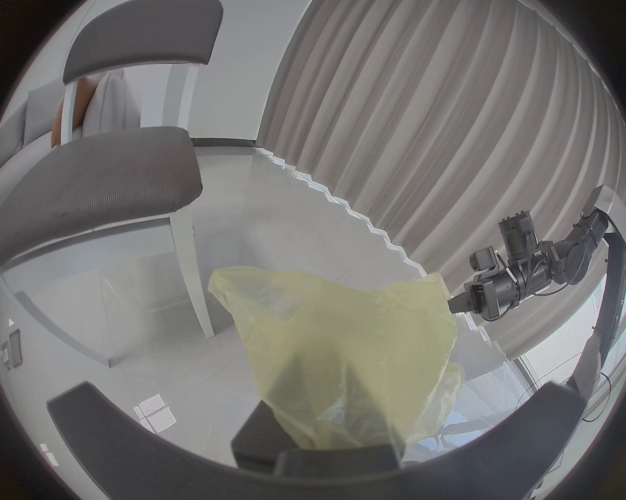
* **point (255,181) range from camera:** 117.1 centimetres
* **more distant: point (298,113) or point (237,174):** point (298,113)
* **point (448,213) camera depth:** 90.3 centimetres
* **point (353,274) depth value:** 83.4 centimetres
